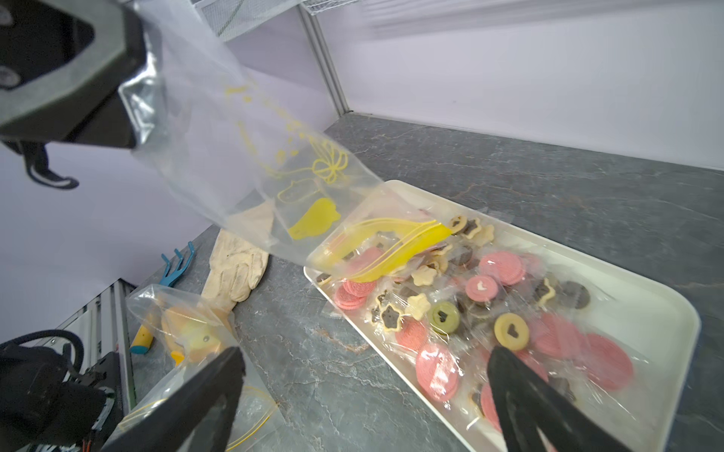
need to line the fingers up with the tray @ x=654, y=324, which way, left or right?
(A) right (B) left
A
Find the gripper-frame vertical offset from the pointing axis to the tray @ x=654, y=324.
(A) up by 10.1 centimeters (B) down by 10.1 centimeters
B
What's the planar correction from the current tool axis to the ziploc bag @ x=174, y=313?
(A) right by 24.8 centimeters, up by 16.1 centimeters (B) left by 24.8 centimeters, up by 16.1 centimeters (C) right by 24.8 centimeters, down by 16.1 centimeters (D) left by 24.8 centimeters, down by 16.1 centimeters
D
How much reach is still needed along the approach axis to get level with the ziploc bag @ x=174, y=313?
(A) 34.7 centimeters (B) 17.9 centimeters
B
